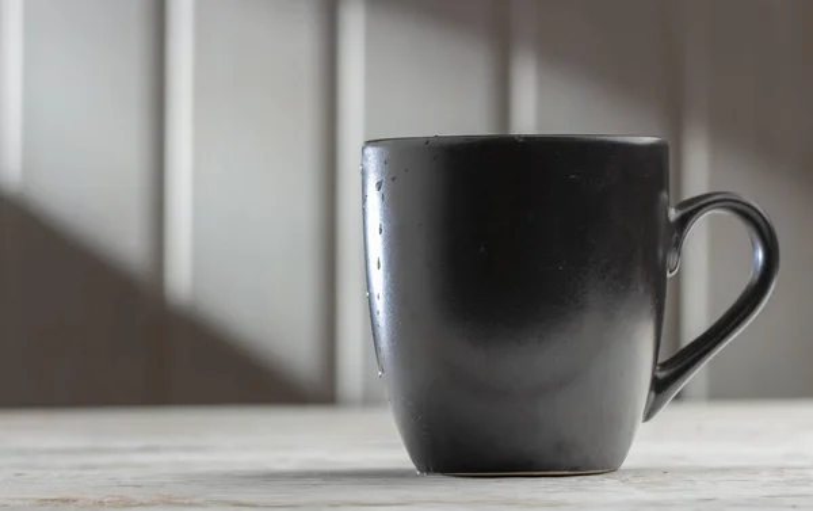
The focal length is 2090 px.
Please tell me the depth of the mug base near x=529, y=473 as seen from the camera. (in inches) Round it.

Close to 25 inches.

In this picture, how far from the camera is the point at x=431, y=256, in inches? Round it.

I'd estimate 24 inches.

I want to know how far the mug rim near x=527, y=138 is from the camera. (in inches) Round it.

24 inches from the camera.

